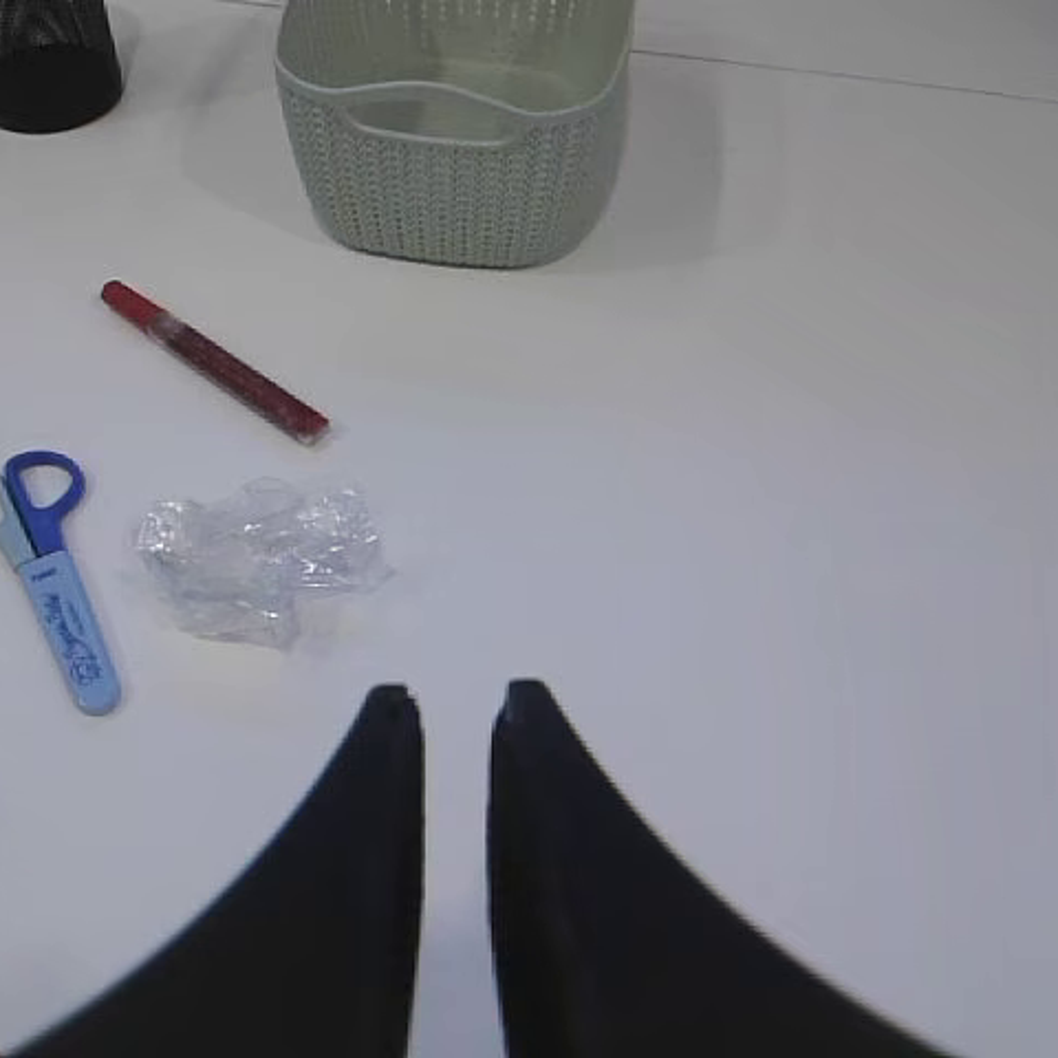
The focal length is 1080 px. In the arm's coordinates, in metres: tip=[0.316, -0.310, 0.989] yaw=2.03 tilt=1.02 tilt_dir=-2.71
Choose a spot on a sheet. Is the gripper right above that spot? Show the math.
Sheet: at (261, 556)
Where the gripper would land: (403, 1023)
Gap right in the picture ~ -0.056 m
Gap up in the picture ~ 0.163 m
Picture right, in the arm's axes = (cos(yaw), sin(yaw)) = (cos(2.03), sin(2.03)) = (-0.443, 0.896)
Picture up, in the arm's axes = (-sin(yaw), cos(yaw)) = (-0.896, -0.443)
Move = gap right * picture right + gap up * picture up = -0.056 * (-0.443, 0.896) + 0.163 * (-0.896, -0.443) = (-0.121, -0.122) m
Goal = tip + move = (0.316, -0.310) + (-0.121, -0.122) = (0.195, -0.432) m
Distance to move = sqrt((-0.121)**2 + (-0.122)**2) = 0.172 m
Lined up (within 0.02 m)? 0.172 >= 0.02, so no
